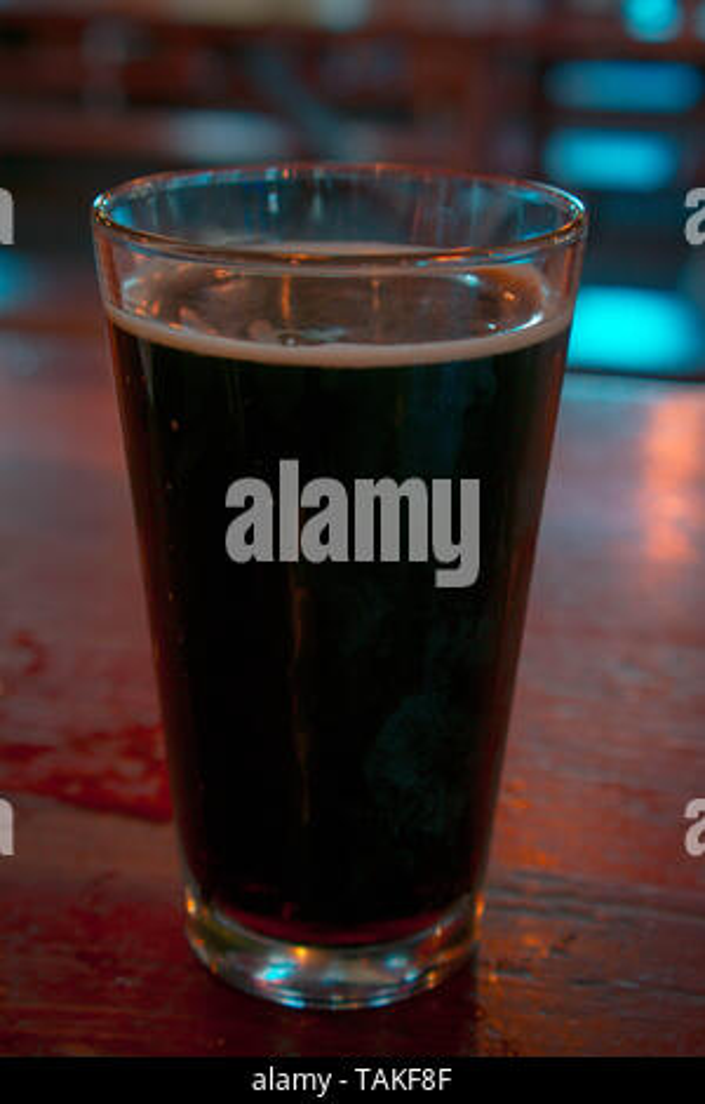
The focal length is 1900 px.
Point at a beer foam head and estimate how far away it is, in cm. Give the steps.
Location: (339, 313)
Opposite edges: (109, 308), (565, 318)
Size in the image = sqrt((565 - 109)**2 + (318 - 308)**2) = 456 px
True size ~ 8.2 cm
Depth = focal length * true size / size in the image = 1900 * 8.2 / 456 = 34.2 cm
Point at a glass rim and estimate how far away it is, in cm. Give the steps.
Location: (341, 259)
Opposite edges: (92, 217), (586, 221)
Size in the image = sqrt((586 - 92)**2 + (221 - 217)**2) = 494 px
True size ~ 8.6 cm
Depth = focal length * true size / size in the image = 1900 * 8.6 / 494 = 33.1 cm
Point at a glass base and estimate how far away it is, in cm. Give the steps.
Location: (332, 961)
Opposite edges: (196, 954), (466, 959)
Size in the image = sqrt((466 - 196)**2 + (959 - 954)**2) = 270 px
True size ~ 5.4 cm
Depth = focal length * true size / size in the image = 1900 * 5.4 / 270 = 38.0 cm
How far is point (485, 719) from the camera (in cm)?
37.6
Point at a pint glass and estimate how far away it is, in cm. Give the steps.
Location: (334, 539)
Opposite edges: (334, 165), (334, 1004)
Size in the image = 1004 - 165 = 839 px
True size ~ 15.6 cm
Depth = focal length * true size / size in the image = 1900 * 15.6 / 839 = 35.3 cm
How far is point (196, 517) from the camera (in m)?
0.348
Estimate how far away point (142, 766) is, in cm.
44.2
